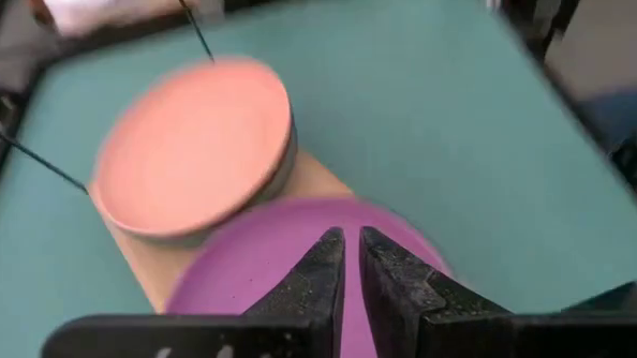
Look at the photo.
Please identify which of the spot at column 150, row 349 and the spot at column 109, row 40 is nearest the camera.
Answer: The spot at column 150, row 349.
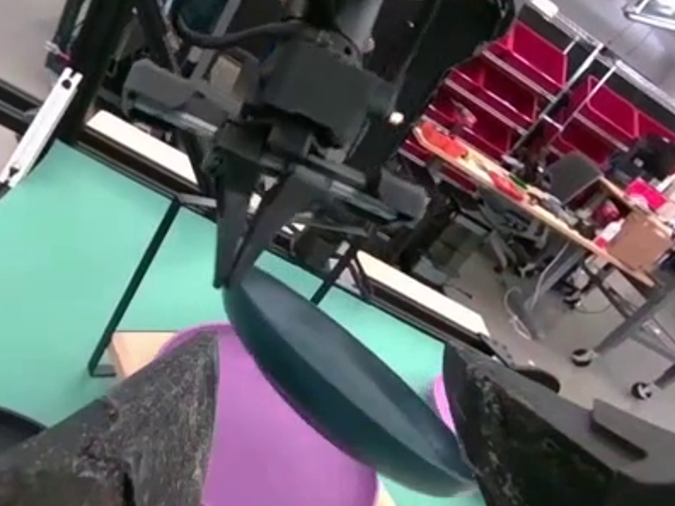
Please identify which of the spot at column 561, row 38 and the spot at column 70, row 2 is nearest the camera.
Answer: The spot at column 70, row 2.
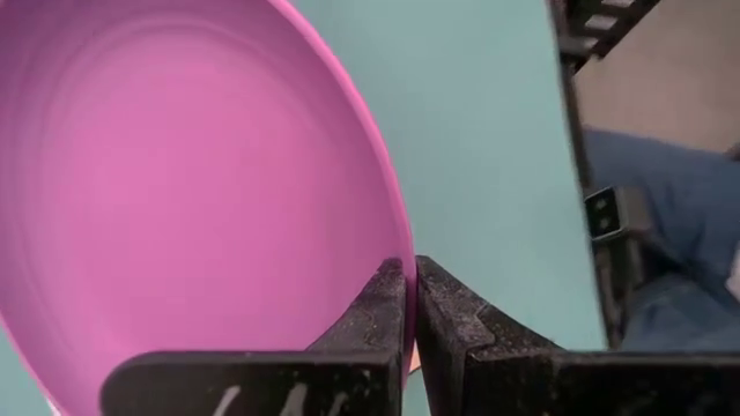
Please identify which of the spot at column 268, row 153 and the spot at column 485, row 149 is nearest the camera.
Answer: The spot at column 268, row 153.
